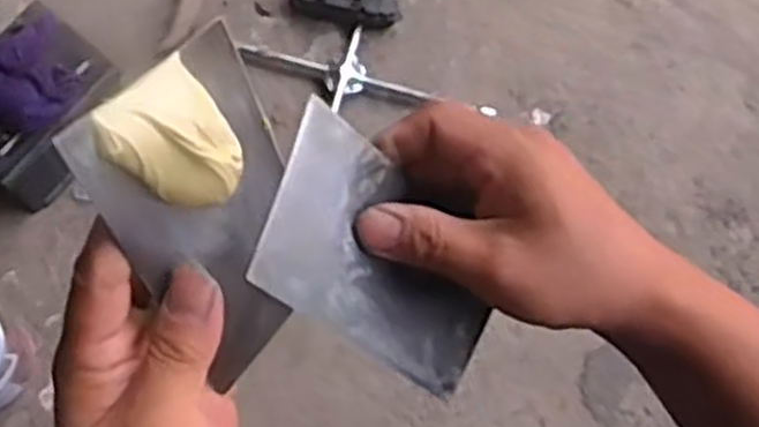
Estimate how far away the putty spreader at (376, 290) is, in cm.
38.6
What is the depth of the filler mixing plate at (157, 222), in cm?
32.1
